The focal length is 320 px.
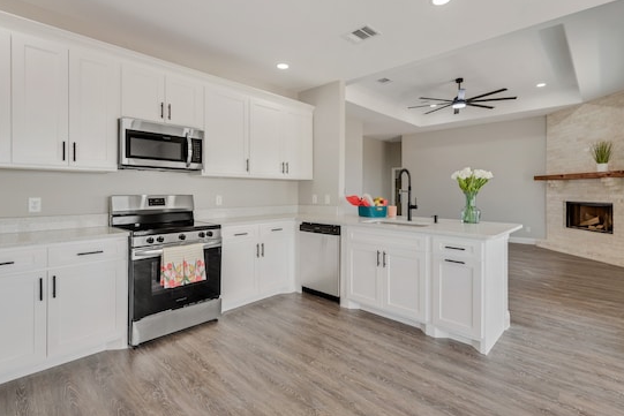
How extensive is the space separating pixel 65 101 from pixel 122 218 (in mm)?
1090

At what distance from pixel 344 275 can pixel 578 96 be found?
5.92 meters

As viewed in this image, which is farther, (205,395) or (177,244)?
(177,244)

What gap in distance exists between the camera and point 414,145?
9071 millimetres

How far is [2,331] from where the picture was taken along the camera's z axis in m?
2.15

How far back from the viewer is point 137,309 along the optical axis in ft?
8.80

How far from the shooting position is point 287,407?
198cm

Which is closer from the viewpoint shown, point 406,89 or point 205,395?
point 205,395

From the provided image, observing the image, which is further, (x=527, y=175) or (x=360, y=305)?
(x=527, y=175)

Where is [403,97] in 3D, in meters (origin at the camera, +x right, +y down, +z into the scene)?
(1.86, -2.26, 6.45)

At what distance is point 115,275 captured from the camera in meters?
2.59

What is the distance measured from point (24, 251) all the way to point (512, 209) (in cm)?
852

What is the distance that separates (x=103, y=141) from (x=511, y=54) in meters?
5.00

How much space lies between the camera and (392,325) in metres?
3.10

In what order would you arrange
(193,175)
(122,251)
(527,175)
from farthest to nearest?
(527,175)
(193,175)
(122,251)

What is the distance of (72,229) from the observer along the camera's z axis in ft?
9.02

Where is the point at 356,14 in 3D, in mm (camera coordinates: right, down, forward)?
(379, -1625, 2632)

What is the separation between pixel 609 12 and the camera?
2.93m

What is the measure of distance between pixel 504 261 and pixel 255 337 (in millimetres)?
2327

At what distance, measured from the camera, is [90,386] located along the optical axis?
2201 millimetres

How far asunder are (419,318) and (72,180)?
3.27 meters

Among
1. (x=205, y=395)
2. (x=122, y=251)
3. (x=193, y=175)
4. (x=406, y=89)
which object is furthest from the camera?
(x=406, y=89)

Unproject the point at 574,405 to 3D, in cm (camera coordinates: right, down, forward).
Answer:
(157, 117, 194)
